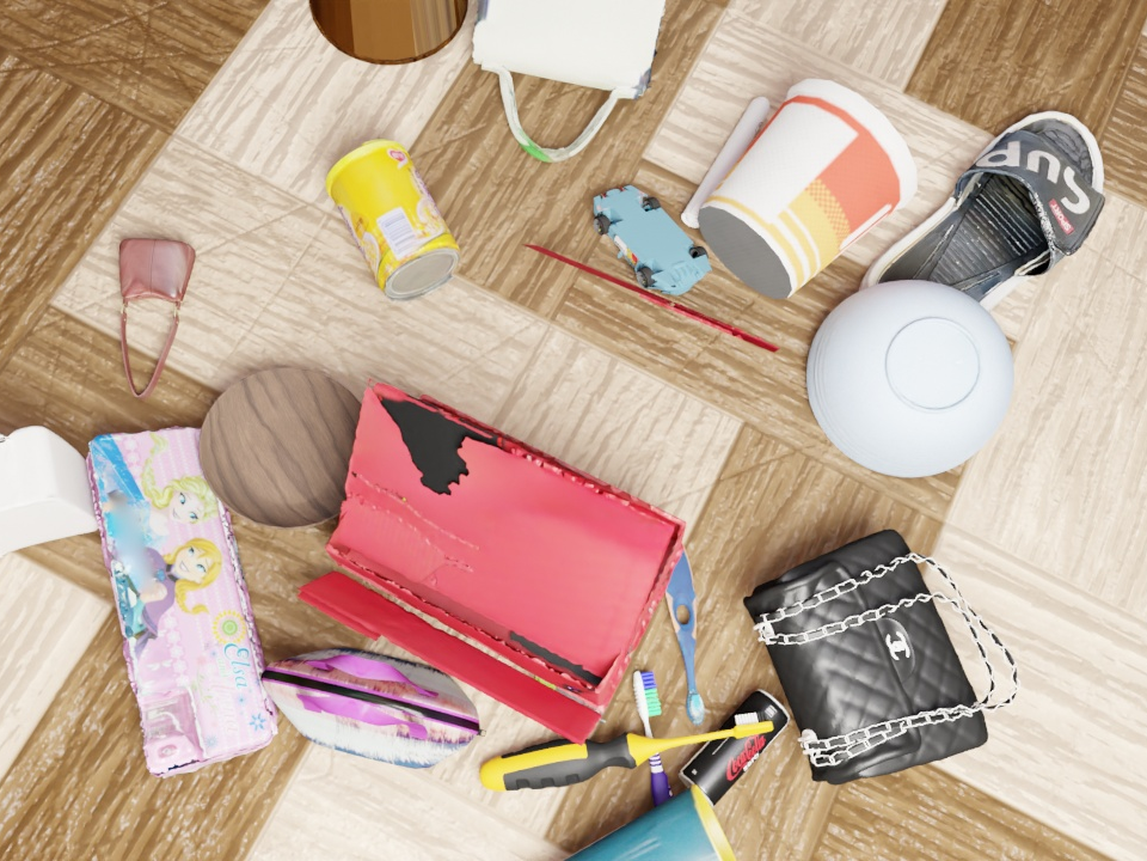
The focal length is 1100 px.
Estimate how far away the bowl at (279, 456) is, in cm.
77.3
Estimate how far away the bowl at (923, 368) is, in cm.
79.3
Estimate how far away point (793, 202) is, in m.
0.768
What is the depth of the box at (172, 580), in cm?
72.9
